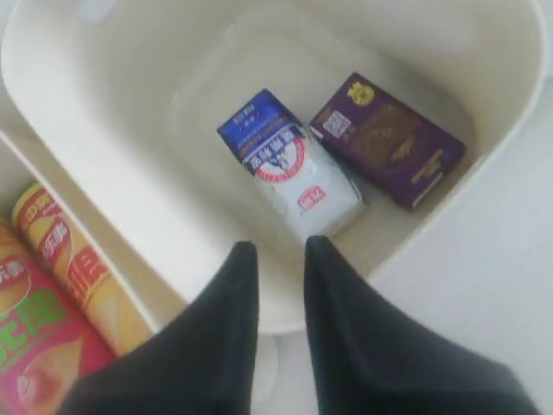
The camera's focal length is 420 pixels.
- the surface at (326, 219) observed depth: 26.7 cm.
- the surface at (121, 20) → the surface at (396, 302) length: 26.1 cm.
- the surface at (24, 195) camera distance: 31.9 cm.
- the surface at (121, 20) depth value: 28.5 cm.
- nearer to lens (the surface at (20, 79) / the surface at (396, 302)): The surface at (20, 79).
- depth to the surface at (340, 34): 32.7 cm.
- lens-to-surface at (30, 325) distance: 26.7 cm.
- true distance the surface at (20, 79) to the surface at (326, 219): 19.2 cm.
